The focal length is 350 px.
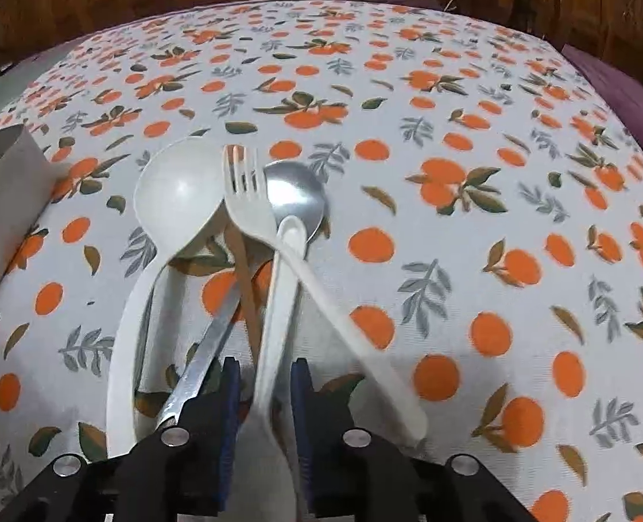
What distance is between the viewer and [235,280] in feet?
0.501

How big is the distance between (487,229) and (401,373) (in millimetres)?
92

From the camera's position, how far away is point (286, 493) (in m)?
0.100

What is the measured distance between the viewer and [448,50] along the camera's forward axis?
327 mm

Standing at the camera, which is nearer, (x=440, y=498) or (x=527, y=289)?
(x=440, y=498)

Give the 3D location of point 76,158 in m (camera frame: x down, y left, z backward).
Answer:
(-0.087, 0.190, -0.223)

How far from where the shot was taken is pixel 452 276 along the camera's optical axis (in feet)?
0.507

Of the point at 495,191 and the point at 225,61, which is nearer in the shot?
the point at 495,191

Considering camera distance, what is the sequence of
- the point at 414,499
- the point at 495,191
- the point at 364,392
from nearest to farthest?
the point at 414,499 → the point at 364,392 → the point at 495,191

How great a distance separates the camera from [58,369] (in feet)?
0.410

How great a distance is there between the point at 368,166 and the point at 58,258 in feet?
0.619

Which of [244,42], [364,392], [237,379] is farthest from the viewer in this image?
[244,42]

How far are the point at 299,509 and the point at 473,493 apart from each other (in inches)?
2.62

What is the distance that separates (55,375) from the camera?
0.123 metres

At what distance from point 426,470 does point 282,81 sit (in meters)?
0.284

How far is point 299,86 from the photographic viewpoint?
0.261 m

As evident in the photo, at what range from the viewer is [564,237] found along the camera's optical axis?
0.170 meters

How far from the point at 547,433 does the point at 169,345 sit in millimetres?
164

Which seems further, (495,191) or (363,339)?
(495,191)

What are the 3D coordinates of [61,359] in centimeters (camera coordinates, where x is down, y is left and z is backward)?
(4.5, 12.0, -12.8)

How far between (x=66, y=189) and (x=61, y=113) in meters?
0.168

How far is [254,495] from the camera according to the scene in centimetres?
9.9

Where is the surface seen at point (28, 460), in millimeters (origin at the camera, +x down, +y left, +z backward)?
(89, 126, -97)
